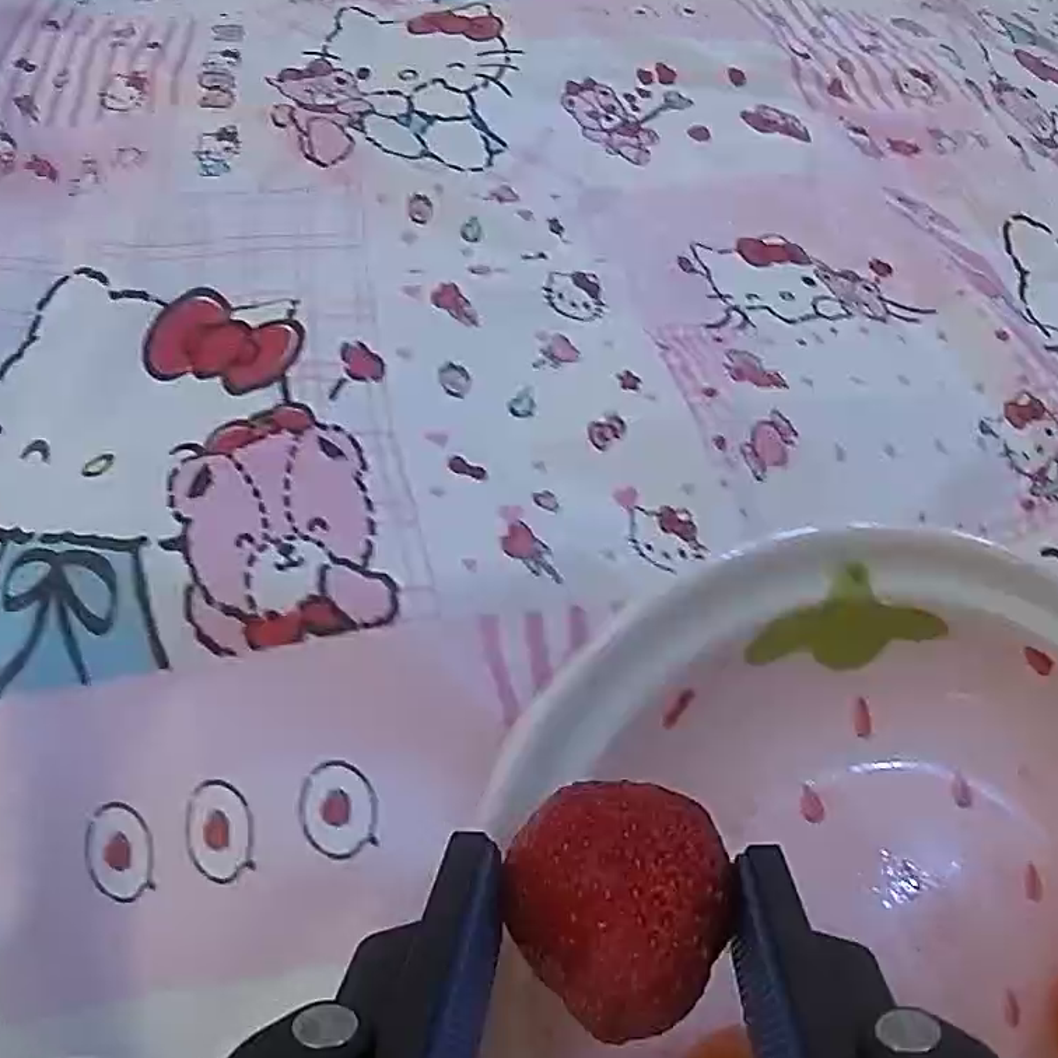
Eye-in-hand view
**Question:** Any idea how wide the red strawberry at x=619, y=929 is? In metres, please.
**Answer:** That'd be about 0.032 metres.

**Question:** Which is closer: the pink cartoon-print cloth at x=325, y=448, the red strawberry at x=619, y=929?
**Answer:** The red strawberry is in front.

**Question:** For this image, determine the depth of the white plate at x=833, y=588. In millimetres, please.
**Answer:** Maybe 185 millimetres.

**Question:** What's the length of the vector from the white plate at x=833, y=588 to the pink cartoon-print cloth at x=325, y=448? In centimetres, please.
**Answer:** Best guess: 11.5 centimetres.

